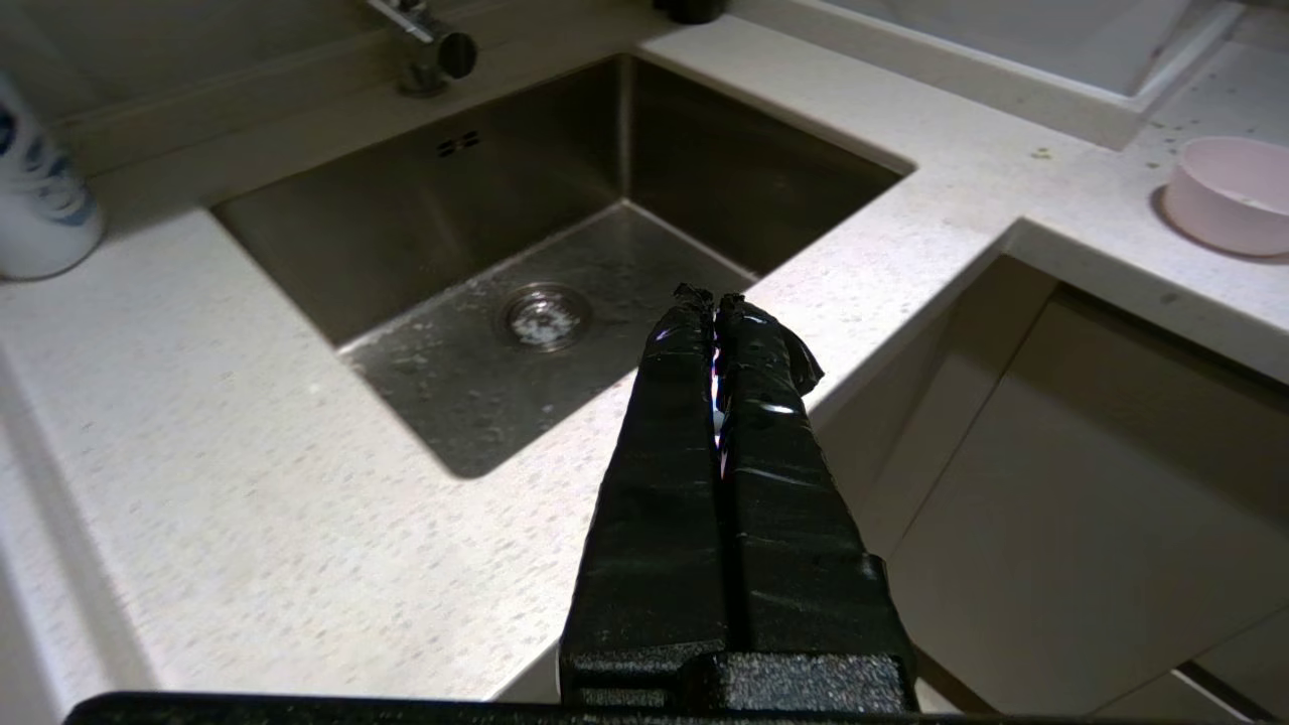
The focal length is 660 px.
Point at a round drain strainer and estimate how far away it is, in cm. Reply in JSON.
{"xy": [544, 310], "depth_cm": 77.2}
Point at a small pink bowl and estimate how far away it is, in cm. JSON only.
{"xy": [1201, 202], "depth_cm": 51.6}
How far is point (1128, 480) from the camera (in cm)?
62.7
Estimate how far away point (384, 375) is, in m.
0.699
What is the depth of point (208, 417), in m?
0.391
